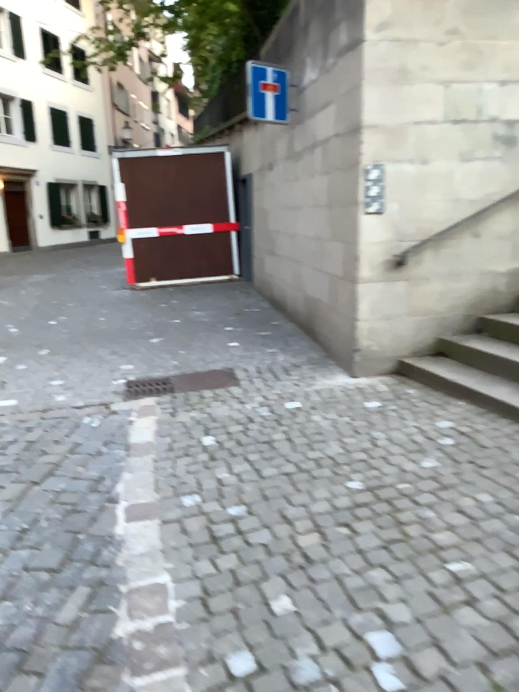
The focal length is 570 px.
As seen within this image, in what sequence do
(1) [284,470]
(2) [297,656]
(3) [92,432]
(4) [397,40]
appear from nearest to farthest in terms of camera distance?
(2) [297,656] → (1) [284,470] → (3) [92,432] → (4) [397,40]

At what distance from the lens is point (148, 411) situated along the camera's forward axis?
4141 millimetres

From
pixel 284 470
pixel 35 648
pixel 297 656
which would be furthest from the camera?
pixel 284 470

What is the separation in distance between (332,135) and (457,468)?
9.77 ft

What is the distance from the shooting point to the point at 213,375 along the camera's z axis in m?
4.93

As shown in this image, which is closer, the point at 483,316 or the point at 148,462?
the point at 148,462

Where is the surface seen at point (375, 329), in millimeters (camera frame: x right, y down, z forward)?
(926, -68, 4496)

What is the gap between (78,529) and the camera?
2.59 meters

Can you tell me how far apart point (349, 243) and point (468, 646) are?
125 inches

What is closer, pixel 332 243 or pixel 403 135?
pixel 403 135

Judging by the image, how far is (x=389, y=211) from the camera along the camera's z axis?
434 centimetres

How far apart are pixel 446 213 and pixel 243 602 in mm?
3380

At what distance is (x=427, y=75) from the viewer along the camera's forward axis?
13.7 ft

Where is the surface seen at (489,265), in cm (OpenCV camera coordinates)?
(181, -58, 447)

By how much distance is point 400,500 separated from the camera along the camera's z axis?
262 cm

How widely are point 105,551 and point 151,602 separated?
1.44 ft

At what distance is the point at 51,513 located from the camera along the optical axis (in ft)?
8.97

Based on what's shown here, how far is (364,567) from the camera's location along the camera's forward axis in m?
2.14

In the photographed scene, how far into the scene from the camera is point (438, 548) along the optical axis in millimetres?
2230

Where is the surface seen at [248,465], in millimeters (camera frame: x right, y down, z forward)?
(-53, 696, 3137)

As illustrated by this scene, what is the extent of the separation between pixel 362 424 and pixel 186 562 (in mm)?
1643

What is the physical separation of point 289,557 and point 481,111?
11.9ft

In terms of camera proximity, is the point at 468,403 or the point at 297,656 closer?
the point at 297,656
